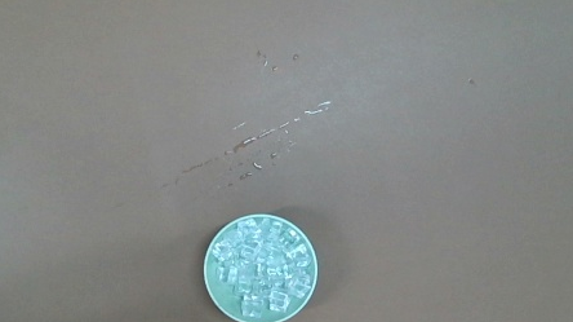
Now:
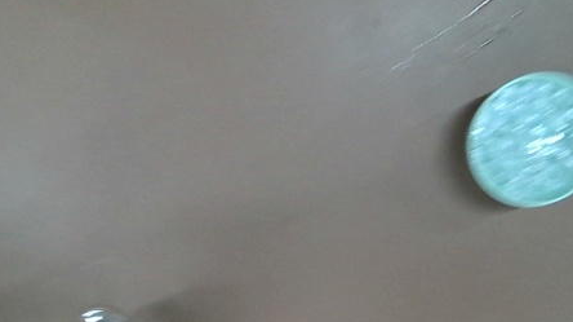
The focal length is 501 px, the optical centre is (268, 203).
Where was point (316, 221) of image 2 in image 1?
[82, 308]
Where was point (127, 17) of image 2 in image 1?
out of view
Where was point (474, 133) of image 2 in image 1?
[214, 252]
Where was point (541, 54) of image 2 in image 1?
[288, 193]
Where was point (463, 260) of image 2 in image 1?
out of view
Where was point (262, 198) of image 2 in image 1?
[36, 280]
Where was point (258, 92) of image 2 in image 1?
[43, 187]
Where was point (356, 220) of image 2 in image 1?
[117, 311]
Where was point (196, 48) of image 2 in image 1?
out of view
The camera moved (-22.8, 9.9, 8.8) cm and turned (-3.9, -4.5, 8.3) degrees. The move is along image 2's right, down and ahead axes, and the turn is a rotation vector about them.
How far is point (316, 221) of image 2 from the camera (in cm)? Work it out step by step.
Same point in image 1: (82, 308)
Lens distortion: small
Without the rotation = (82, 308) rotated by (3.9, 4.5, -8.3) degrees = (141, 293)
Disparity in x = 141 - 316 = -175 px
Pixels from centre = 141 - 268 = -127 px
Depth = (focal length * move right - pixels from centre * move ahead) / disparity = (501 * (-22.8) - (-127) * 8.8) / (-175) = (-11422.8 - (-1117.6)) / (-175) = -10305.2 / (-175) = 58.9 cm
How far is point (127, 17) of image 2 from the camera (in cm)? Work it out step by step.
Same point in image 1: out of view, so can't triangulate
Depth ≈ 55.8 cm
